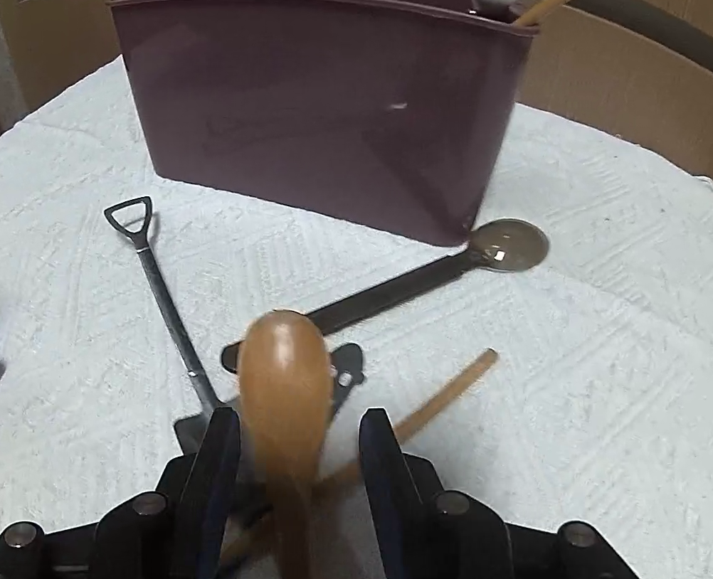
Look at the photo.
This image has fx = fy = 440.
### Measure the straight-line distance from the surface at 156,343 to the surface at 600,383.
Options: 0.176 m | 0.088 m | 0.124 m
0.176 m

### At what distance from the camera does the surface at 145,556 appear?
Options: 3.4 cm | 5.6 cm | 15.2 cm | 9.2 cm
5.6 cm

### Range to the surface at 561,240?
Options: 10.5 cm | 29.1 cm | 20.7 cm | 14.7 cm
20.7 cm

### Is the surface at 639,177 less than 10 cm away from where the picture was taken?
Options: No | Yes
No

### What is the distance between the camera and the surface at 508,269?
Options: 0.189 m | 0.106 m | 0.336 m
0.189 m

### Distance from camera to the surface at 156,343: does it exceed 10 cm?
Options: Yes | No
Yes

